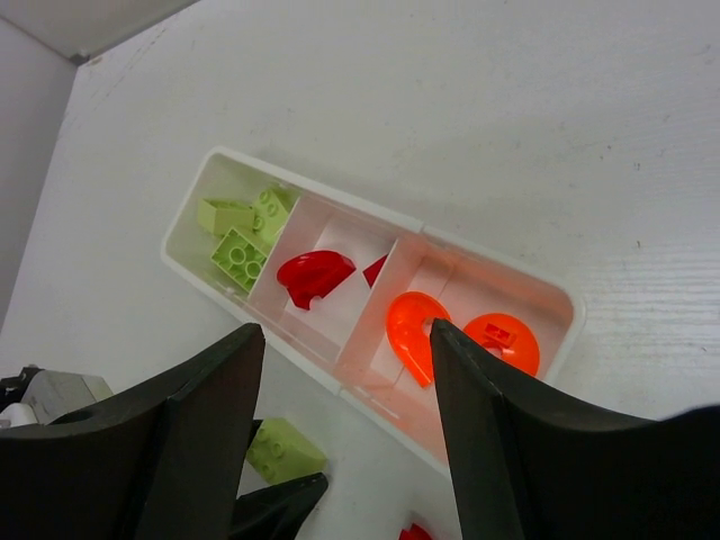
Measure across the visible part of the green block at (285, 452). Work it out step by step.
True span: about 3.6 cm
Edges: (263, 477), (302, 435)
Span in the image = sqrt((302 - 263)^2 + (477 - 435)^2) = 57 px
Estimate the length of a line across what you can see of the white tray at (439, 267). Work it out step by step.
True span: about 9.9 cm
Edges: (308, 375), (413, 219)
Span in the image = sqrt((413 - 308)^2 + (375 - 219)^2) = 188 px
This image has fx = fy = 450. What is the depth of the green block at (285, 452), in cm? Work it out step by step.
Depth = focal length * true span / span in the image = 450 * 3.6 / 57 = 28.4 cm
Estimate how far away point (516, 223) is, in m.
0.264
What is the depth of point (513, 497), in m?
0.069
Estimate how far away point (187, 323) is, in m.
0.395
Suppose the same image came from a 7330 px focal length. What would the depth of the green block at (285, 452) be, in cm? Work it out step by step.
Depth = focal length * true span / span in the image = 7330 * 3.6 / 57 = 462.9 cm
